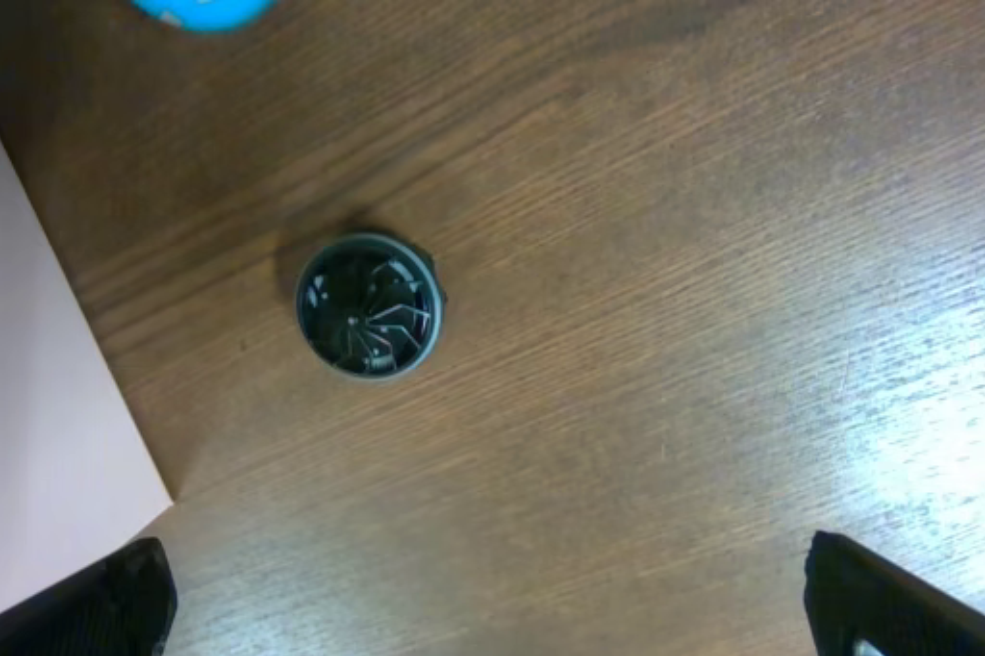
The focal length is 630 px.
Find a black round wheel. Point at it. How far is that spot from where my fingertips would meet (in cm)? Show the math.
Where the fingertips would meet: at (470, 573), depth ≈ 9.5 cm
Black round wheel: at (372, 299), depth ≈ 21.6 cm
Forward = object depth - fingertip depth = 21.6 - 9.5 = 12.1 cm
Right of the fingertips ≈ -3.4 cm
Down from the fingertips ≈ -5.0 cm
Straight-line distance = sqrt(forward^2 + right^2 + down^2) = sqrt(12.1^2 + (-3.4)^2 + (-5.0)^2) = 13.5 cm
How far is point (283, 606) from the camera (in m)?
0.286
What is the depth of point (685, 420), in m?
0.238
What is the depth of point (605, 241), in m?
0.225
